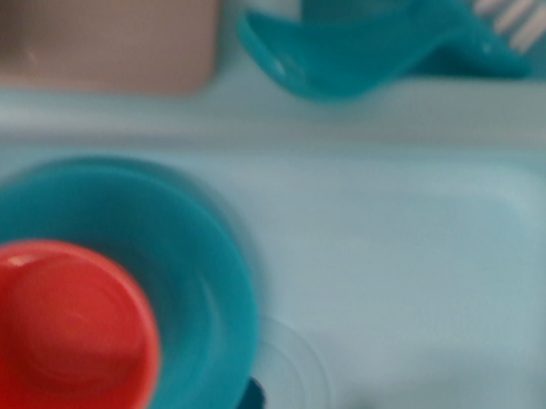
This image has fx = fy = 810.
- Less than 30 cm from the camera: is that where the spot at column 359, row 29 is? Reply YES or NO.
- YES
- Which has more distance from the camera: the spot at column 522, row 154 or the spot at column 445, row 199?
- the spot at column 445, row 199
- Find the depth of the spot at column 3, row 118. Use centimetres.
- 18.9 cm
- The spot at column 516, row 252 is how far from the camera in centimetres?
- 25.8 cm
- closest to cam between the spot at column 338, row 27 and the spot at column 385, row 177?
- the spot at column 338, row 27
